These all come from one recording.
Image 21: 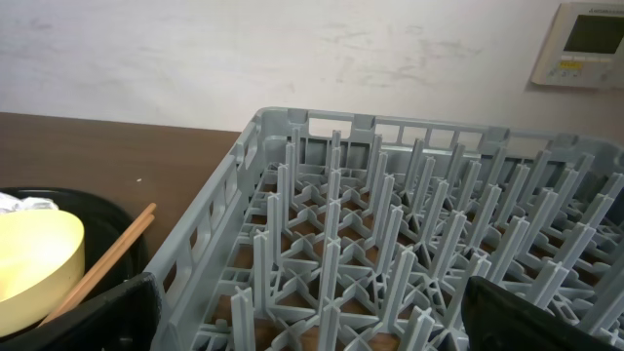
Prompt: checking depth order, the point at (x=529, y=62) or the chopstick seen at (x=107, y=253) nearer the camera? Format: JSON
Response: {"estimate": "chopstick seen at (x=107, y=253)"}

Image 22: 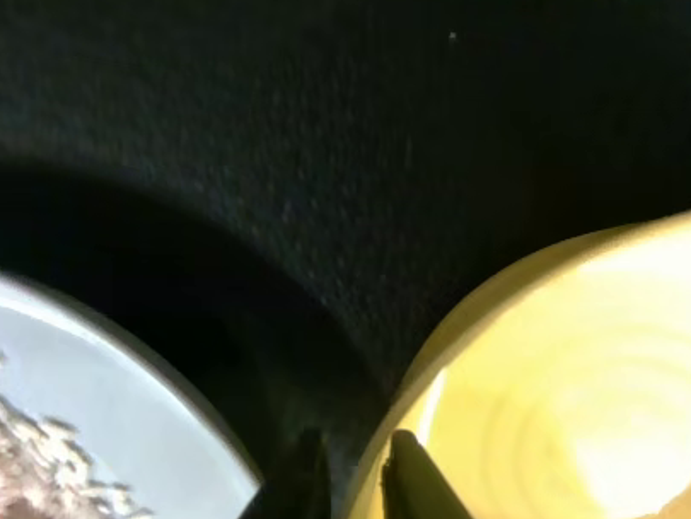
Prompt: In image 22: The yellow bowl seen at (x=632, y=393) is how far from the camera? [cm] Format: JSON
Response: {"estimate_cm": 11.2}

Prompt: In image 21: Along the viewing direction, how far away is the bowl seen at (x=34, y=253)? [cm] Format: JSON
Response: {"estimate_cm": 30.2}

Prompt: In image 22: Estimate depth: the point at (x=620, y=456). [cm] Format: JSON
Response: {"estimate_cm": 11.6}

